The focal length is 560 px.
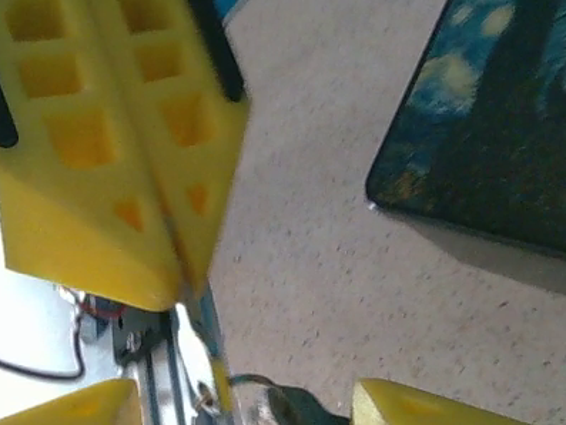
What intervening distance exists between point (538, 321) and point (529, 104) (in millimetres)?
111

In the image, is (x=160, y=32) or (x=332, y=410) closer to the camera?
(x=160, y=32)

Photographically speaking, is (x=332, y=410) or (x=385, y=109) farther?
(x=385, y=109)

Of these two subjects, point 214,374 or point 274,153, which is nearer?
point 214,374

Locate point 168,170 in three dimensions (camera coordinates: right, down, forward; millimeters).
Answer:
(-20, -7, 95)

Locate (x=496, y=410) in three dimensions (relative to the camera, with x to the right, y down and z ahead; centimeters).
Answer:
(10.2, 9.5, 27.8)

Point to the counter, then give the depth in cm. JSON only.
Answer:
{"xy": [350, 237], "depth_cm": 38.3}

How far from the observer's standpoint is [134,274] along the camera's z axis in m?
0.09

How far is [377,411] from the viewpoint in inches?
3.13

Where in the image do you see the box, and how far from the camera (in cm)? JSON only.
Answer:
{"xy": [551, 94], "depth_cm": 22.6}

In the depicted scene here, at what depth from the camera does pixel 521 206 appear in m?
0.22

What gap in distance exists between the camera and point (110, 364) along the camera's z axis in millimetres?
520

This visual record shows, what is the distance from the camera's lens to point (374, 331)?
13.48 inches

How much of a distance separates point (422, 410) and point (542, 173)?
16.3 cm

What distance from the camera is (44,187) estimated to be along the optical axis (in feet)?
0.28

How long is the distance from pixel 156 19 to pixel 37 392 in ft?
1.96

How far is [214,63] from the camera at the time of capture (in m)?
0.11

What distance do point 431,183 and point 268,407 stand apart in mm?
169

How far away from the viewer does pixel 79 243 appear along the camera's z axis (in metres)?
0.09
